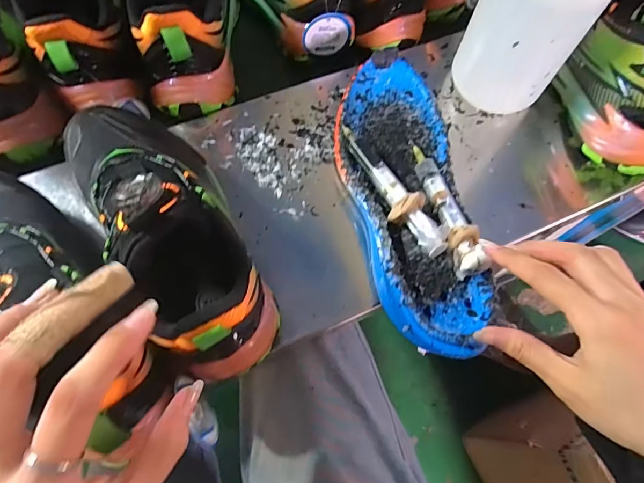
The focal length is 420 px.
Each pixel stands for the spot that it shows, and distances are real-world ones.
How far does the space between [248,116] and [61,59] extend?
15.8 cm

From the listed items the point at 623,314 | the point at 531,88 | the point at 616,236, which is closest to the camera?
the point at 623,314

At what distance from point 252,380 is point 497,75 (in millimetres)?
374

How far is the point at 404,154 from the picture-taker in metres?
0.379

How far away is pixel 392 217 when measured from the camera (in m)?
0.325

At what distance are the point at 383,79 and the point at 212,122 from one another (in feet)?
0.558

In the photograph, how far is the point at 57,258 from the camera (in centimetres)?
26.7

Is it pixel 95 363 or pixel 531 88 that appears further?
pixel 531 88

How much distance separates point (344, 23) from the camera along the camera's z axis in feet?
1.381

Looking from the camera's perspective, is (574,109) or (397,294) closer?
(397,294)

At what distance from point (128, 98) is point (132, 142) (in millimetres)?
97

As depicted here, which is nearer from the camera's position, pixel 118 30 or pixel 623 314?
pixel 623 314

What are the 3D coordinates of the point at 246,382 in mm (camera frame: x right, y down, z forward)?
(-76, 142, 427)

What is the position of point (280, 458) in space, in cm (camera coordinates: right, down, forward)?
(-3.8, 19.9, 38.7)

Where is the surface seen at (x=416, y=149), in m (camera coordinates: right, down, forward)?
(0.082, -0.080, 0.367)

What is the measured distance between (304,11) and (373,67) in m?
0.097

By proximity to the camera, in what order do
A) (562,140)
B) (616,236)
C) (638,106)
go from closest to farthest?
(638,106)
(562,140)
(616,236)

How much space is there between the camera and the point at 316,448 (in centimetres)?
36.9

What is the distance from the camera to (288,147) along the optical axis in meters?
0.401

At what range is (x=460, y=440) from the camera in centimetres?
100.0

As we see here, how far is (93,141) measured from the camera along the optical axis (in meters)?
0.323

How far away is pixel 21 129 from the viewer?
379 mm

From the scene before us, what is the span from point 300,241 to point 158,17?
0.683ft
